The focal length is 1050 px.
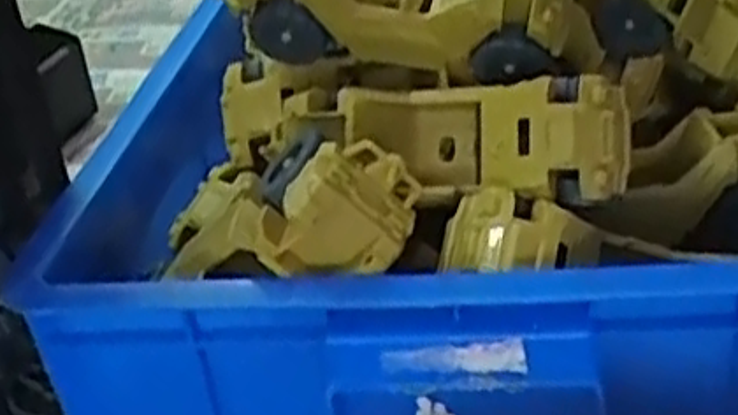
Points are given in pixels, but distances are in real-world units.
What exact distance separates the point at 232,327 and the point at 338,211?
0.068 meters

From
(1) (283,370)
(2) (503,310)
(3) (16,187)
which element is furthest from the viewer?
(3) (16,187)

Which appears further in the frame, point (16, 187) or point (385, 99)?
point (16, 187)

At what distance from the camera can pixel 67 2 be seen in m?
1.176

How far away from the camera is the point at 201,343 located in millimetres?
452

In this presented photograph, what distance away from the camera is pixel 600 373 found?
0.423 metres

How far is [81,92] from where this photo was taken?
0.891m

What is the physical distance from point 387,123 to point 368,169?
5.7 centimetres

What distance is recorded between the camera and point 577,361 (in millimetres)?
418

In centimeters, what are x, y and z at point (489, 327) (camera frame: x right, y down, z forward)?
(4.8, 4.8, 41.6)

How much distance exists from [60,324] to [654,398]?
25.3cm

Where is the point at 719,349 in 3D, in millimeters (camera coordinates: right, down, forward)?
(142, 57, 416)

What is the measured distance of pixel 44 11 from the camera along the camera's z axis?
1.167 metres

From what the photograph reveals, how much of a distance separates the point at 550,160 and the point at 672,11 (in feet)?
0.600

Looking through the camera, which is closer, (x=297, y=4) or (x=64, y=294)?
(x=64, y=294)

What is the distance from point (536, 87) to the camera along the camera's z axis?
1.469 feet

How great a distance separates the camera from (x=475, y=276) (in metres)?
0.421

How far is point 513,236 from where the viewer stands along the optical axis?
1.418ft

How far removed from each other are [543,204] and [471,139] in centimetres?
6.0

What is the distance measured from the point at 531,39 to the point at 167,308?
201 millimetres

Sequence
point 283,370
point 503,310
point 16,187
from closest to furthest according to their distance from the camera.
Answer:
point 503,310
point 283,370
point 16,187

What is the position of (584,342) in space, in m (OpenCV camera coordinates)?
(0.086, 0.054, 0.413)

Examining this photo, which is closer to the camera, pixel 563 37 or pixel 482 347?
pixel 482 347
